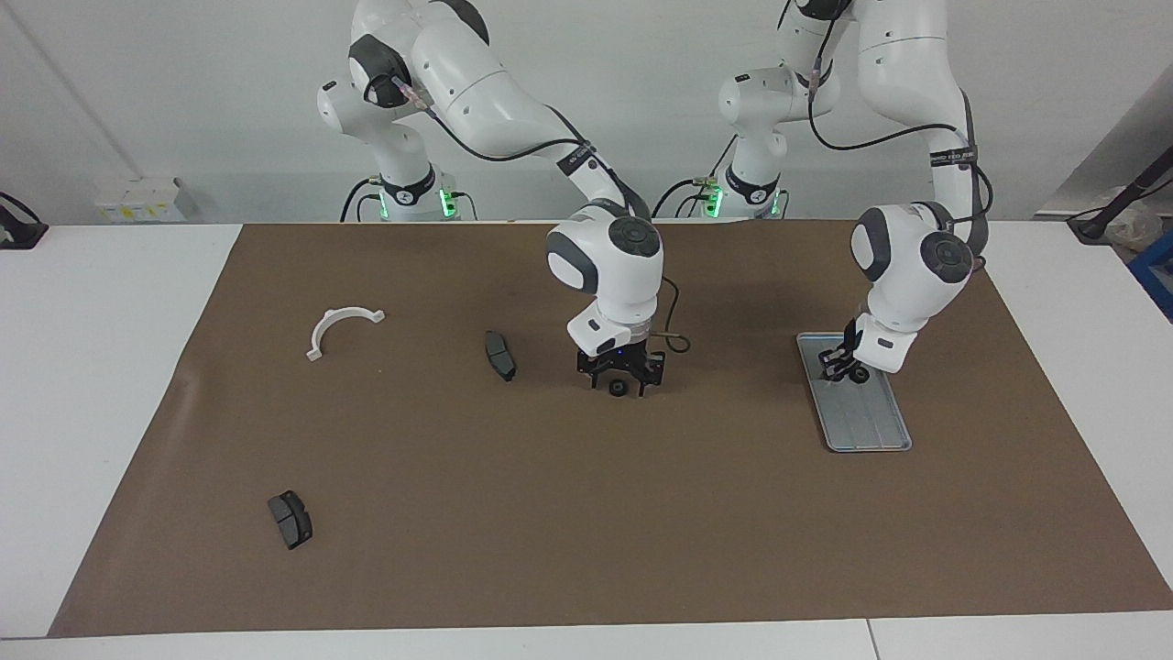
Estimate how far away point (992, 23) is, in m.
1.563
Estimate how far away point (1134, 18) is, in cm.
157.3
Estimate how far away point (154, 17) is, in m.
1.448
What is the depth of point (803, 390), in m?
0.998
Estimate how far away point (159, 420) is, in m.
0.943
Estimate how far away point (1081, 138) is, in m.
1.905
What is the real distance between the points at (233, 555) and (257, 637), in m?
0.125
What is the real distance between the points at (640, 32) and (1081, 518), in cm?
144.0
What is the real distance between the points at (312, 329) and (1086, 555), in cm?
132.8
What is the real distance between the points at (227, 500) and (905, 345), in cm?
104.1
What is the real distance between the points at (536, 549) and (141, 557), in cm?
57.1
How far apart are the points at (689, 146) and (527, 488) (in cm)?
136.2
